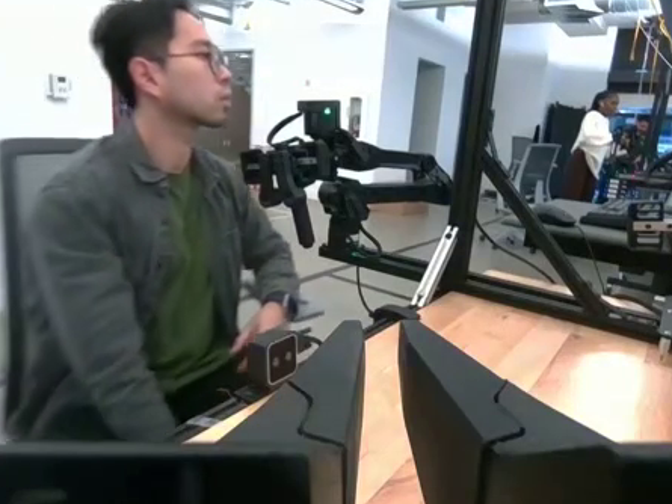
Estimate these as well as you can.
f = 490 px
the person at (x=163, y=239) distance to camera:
71.1 centimetres
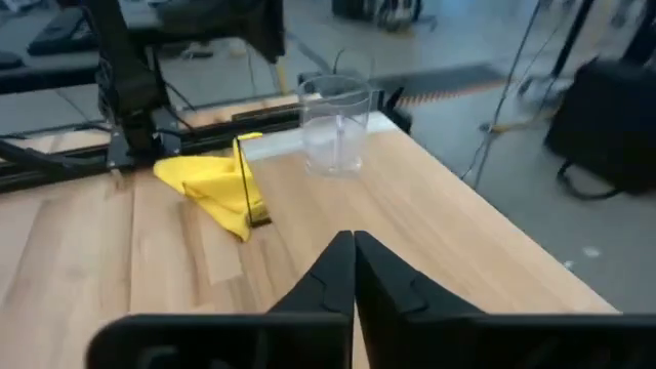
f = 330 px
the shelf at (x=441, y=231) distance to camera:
28.9 centimetres
